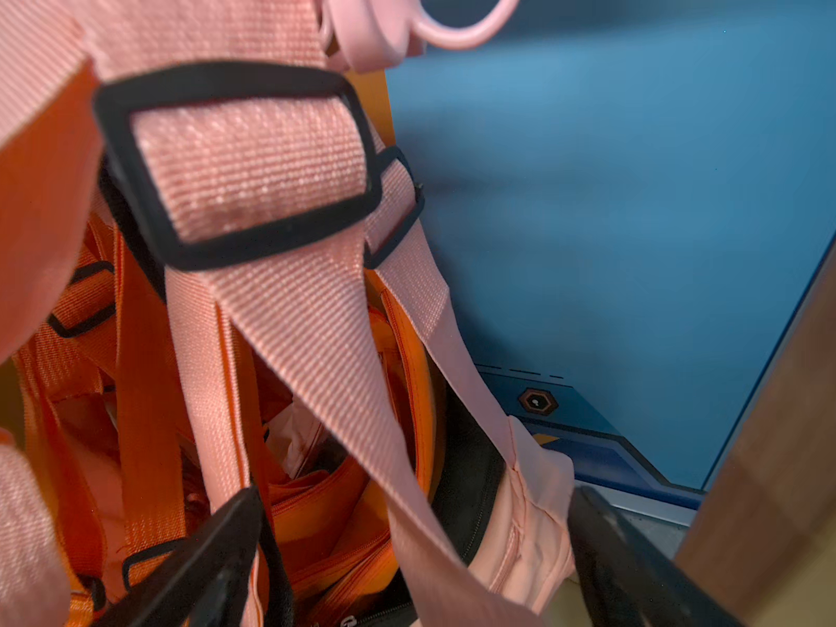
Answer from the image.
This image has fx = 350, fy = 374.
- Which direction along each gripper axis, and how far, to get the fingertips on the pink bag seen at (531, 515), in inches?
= right 2.9, down 5.0, forward 3.4
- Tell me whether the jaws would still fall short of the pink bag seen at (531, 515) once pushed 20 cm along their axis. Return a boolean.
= false
